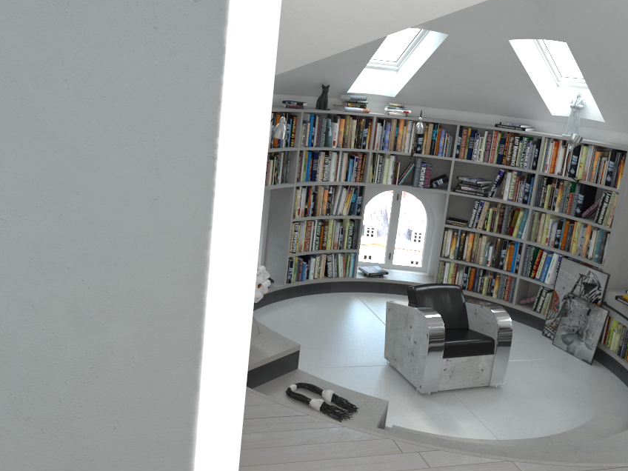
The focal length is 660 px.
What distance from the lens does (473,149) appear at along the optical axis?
719cm

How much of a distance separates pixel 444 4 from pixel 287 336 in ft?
12.3

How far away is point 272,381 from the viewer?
13.8 ft

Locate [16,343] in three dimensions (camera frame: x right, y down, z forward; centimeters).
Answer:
(-92, 33, 203)

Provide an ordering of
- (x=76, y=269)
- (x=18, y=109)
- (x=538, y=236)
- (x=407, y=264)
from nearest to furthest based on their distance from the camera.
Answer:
(x=18, y=109), (x=76, y=269), (x=538, y=236), (x=407, y=264)

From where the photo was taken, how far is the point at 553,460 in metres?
3.68

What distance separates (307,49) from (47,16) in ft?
6.82

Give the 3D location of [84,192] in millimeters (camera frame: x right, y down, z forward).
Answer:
(-693, -128, 1968)

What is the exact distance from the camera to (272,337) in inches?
175

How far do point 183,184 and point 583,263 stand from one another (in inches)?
222

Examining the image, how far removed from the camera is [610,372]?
20.4 feet

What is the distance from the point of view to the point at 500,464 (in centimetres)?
327

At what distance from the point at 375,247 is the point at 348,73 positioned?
91.4ft

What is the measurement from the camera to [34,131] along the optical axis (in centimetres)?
188

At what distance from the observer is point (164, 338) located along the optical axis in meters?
2.17

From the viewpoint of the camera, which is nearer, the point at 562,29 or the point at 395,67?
the point at 562,29

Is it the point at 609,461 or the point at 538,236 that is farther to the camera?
the point at 538,236

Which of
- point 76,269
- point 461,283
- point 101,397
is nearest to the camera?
point 76,269

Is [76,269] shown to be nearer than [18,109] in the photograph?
No

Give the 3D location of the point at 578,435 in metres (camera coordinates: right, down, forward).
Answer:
(1.85, 1.40, 4.67)

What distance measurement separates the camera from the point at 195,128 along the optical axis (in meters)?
2.01

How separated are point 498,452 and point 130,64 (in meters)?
2.93

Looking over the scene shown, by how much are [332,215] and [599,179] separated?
108 inches
